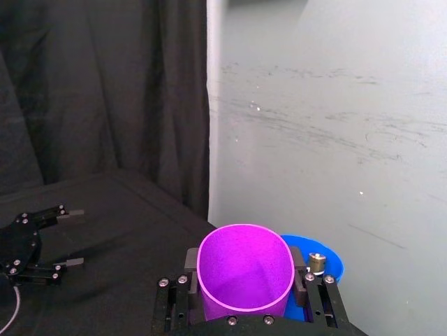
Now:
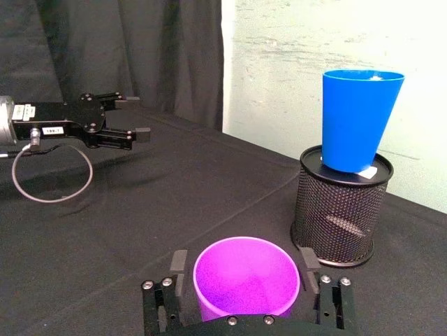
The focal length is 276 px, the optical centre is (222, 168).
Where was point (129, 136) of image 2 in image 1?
[56, 274]
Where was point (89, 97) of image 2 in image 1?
[26, 218]
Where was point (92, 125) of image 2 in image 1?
[16, 263]
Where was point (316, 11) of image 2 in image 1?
[297, 84]
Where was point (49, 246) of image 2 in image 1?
out of view
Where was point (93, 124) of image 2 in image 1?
[17, 262]
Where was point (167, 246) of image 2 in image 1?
out of view
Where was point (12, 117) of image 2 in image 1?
out of view
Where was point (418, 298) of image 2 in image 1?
out of view
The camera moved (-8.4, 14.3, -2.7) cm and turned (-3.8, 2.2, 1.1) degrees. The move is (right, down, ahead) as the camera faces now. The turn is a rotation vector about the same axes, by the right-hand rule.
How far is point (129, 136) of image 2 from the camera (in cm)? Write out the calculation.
Same point in image 1: (56, 274)
Lens distortion: small
With the camera's turn undone = (56, 274) rotated by (3.8, -2.2, -1.1) degrees = (47, 259)
Disparity in y = 259 - 136 = 123 px
Pixels from centre = 259 - 168 = 91 px
Depth = (focal length * move down - pixels from centre * move ahead) / disparity = (276 * 14.3 - 91 * (-2.7)) / 123 = (3946.8 - (-245.7)) / 123 = 4192.5 / 123 = 34.1 cm
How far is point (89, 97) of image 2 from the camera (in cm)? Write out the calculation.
Same point in image 1: (26, 218)
Lens distortion: small
With the camera's turn undone = (26, 218) rotated by (3.8, -2.2, -1.1) degrees = (13, 204)
Disparity in y = 204 - 97 = 107 px
Pixels from centre = 204 - 168 = 36 px
Depth = (focal length * move down - pixels from centre * move ahead) / disparity = (276 * 14.3 - 36 * (-2.7)) / 107 = (3946.8 - (-97.2)) / 107 = 4044 / 107 = 37.8 cm
